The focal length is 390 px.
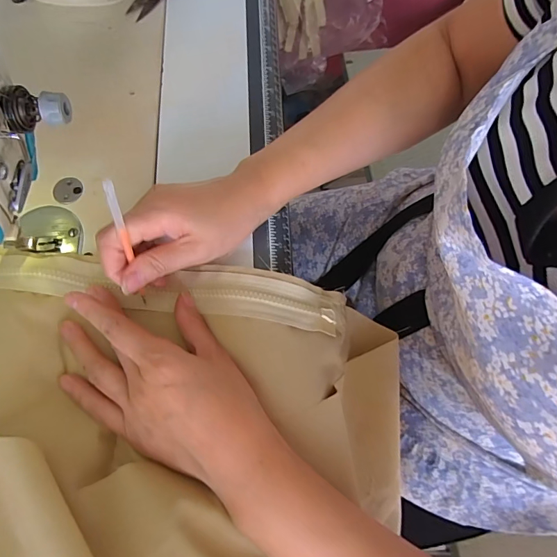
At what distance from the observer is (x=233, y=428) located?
225 millimetres

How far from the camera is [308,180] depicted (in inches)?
11.60

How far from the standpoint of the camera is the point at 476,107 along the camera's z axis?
0.238 meters

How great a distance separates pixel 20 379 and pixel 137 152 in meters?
0.203

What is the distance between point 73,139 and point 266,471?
303 millimetres

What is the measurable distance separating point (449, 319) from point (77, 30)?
432mm

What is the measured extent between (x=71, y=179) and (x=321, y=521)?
0.305 m

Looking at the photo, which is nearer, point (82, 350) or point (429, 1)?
point (82, 350)

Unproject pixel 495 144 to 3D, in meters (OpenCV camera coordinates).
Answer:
(0.115, -0.073, 0.214)

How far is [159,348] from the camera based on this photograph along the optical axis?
0.772 feet

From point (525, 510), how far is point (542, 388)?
273 mm

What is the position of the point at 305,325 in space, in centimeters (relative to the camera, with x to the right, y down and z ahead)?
(1.8, 3.2, 29.2)

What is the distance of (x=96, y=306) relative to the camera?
0.251 m

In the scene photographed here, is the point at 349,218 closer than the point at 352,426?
No

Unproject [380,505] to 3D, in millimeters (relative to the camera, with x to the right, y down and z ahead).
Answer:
(73, 165, 315)

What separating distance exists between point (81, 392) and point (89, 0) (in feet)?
1.241

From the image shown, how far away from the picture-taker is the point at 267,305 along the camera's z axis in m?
0.286

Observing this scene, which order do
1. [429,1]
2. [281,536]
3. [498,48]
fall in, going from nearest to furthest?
[281,536] → [498,48] → [429,1]

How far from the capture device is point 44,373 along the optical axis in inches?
9.91

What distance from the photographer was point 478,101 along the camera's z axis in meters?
0.237

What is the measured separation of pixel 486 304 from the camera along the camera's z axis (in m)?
0.220

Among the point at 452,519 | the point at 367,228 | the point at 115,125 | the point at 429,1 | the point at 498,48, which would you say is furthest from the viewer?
the point at 429,1

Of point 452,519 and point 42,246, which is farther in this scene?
point 452,519
